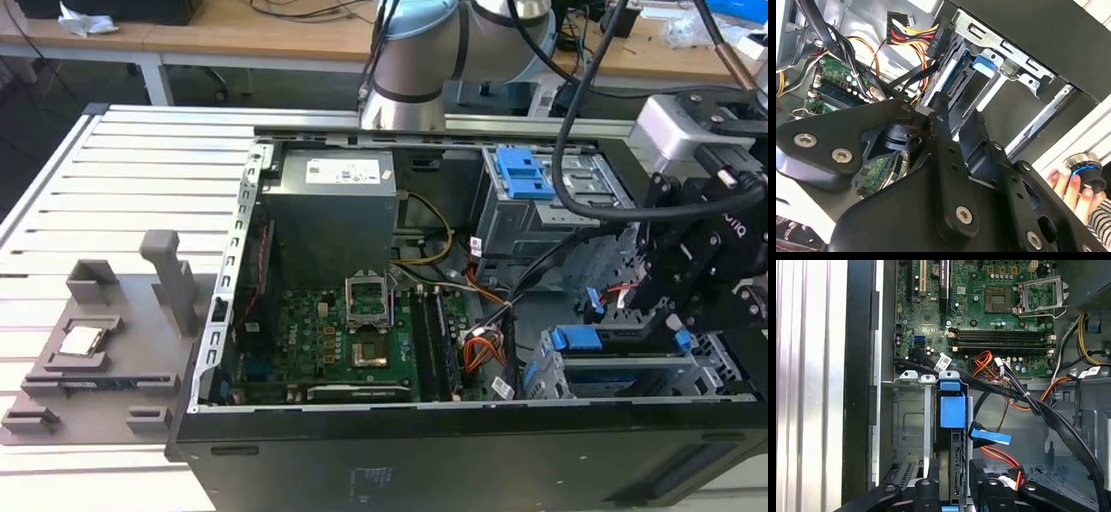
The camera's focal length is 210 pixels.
Query: More than 0.2 meters between the camera and the point at (888, 442)? Return a boolean.
Result: True
Query: Work out which of the disk located at (952, 410) and the green motherboard located at (985, 322) is closer to the camera.
Result: The disk
Query: How far away does the point at (818, 311) sit from the point where this was shot? [metres]
Result: 0.336 meters
Query: What's the camera's distance to the point at (932, 274)? [metres]
Result: 0.316 meters
